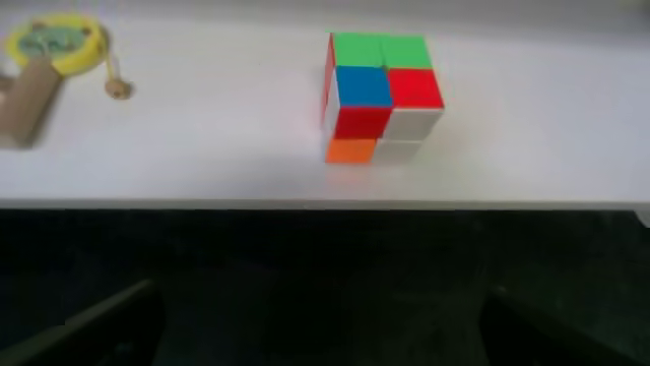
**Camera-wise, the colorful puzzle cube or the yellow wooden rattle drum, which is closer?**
colorful puzzle cube

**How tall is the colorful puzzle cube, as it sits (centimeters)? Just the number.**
5.1

